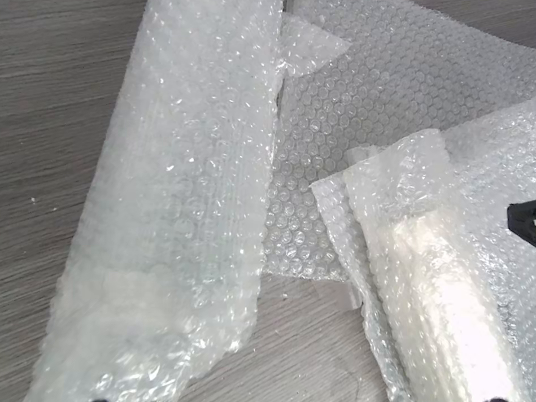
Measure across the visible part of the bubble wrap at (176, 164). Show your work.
Physical size ~ 8.3 cm
Endpoints: (105, 142), (266, 193)
Size in the image = sqrt((266 - 105)**2 + (193 - 142)**2) = 169 px
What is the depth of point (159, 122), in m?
0.176
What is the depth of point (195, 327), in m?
0.163
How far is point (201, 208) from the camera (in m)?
0.174
